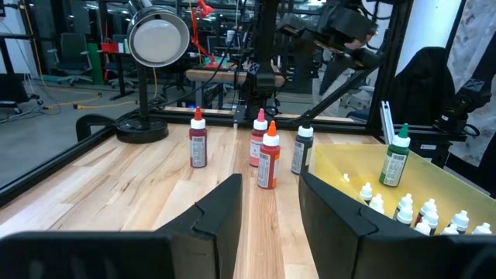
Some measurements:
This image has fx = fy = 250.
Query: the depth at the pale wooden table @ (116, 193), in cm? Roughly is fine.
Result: 41 cm
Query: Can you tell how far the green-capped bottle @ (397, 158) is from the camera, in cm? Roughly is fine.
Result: 46 cm
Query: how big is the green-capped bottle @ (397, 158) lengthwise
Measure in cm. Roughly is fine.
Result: 12 cm
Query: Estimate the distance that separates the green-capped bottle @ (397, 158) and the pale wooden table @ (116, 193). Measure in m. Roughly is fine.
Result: 0.49 m
